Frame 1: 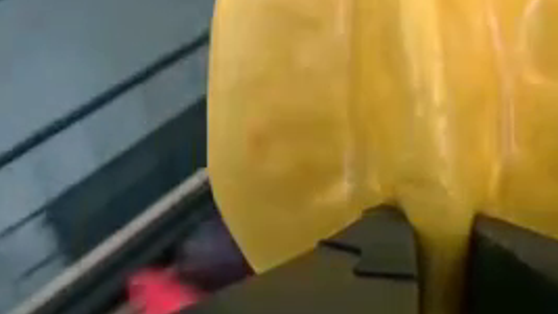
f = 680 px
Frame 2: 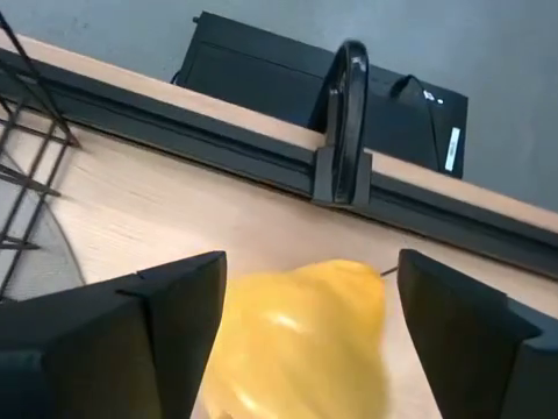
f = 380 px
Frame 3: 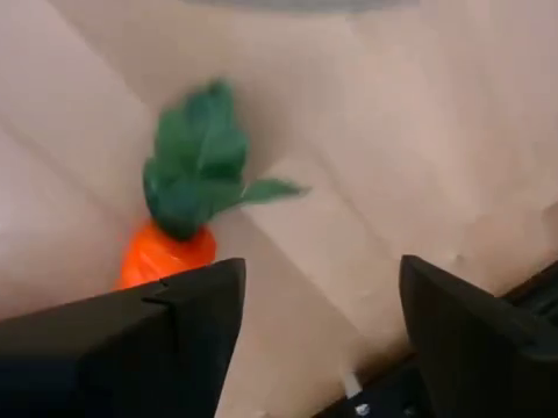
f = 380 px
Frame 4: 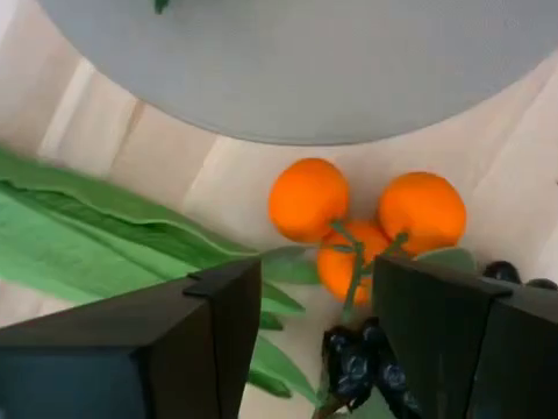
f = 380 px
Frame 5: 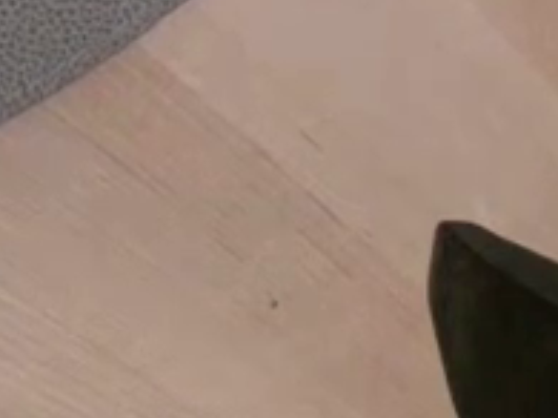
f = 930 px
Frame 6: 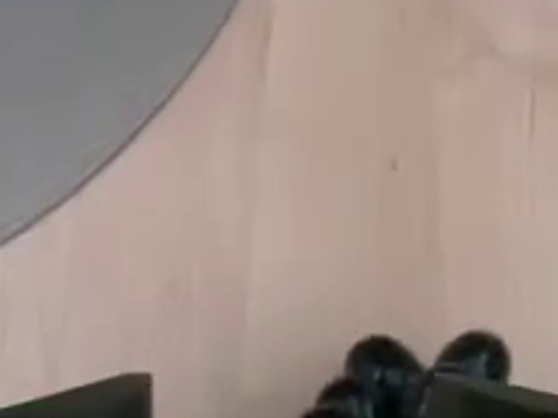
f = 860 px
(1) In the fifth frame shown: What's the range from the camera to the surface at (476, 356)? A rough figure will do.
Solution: Approximately 0.10 metres
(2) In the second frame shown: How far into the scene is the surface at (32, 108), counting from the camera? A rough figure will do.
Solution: Approximately 0.17 metres
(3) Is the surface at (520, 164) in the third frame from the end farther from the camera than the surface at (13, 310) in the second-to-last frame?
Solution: Yes
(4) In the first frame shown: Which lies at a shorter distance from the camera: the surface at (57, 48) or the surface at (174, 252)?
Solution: The surface at (174, 252)
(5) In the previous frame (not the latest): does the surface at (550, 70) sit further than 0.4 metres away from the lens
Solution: No
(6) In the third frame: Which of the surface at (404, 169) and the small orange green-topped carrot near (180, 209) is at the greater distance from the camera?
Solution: The surface at (404, 169)
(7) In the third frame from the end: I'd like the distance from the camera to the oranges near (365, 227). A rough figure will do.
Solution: Approximately 0.20 metres
